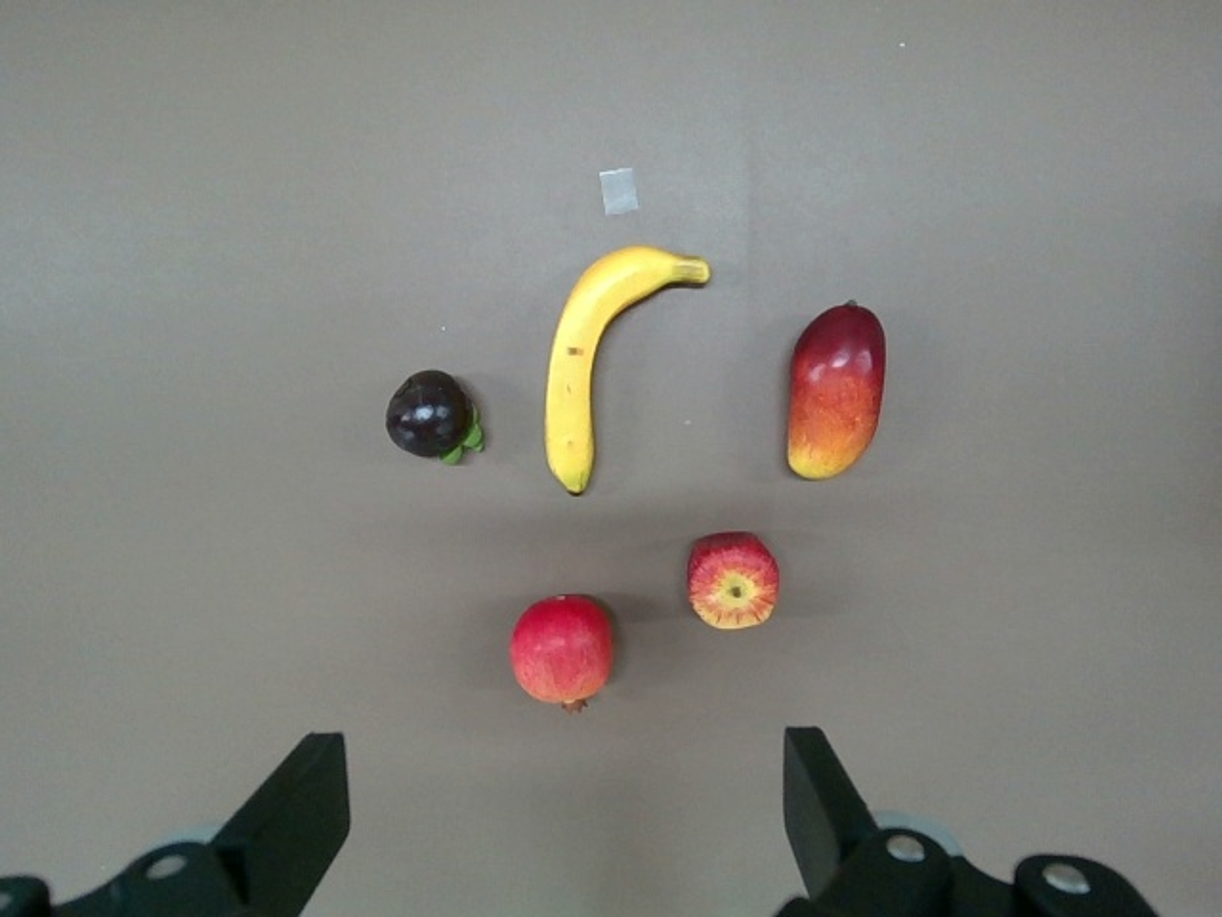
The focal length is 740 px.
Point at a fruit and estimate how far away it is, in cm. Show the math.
Pixel: (837, 367)
Opposite edges: (832, 474), (841, 306)
Span in the image = √((841 − 832)² + (474 − 306)²) = 168 px
Real span ≈ 11.3 cm
Distance = focal length × real span / span in the image = 740 × 11.3 / 168 = 49.8 cm
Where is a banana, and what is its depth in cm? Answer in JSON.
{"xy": [634, 272], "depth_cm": 50.4}
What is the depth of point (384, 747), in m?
0.617
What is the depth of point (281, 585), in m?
0.597
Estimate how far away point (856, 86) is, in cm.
50.4
